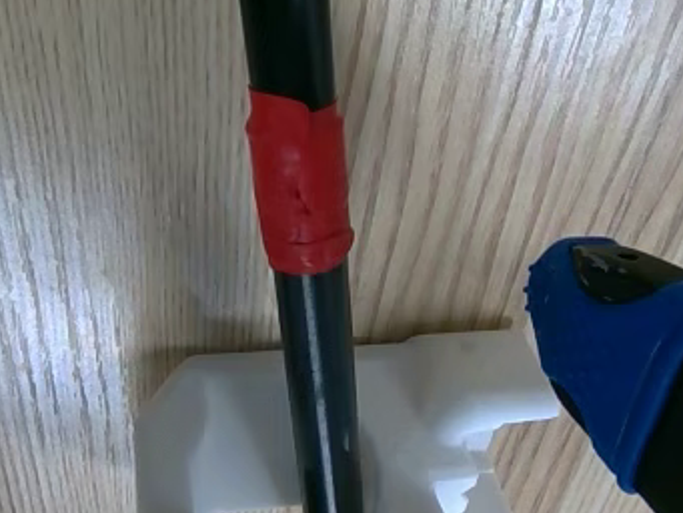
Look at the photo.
Prompt: Work out how far the point at column 93, row 11 is from the camera's viewpoint. No need to be exact.
Response: Around 114 mm.

Prompt: Is the point at column 601, row 205 more than 300 mm from where the picture was taken?
Response: No.

Prompt: Give the 3D distance separating the point at column 443, row 497 and the black rod at column 291, row 23. No need to be exact. Answer "NOT_FOUND" if you can't see it.
Response: Around 103 mm.

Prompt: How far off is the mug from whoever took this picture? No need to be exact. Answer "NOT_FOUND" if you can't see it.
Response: NOT_FOUND

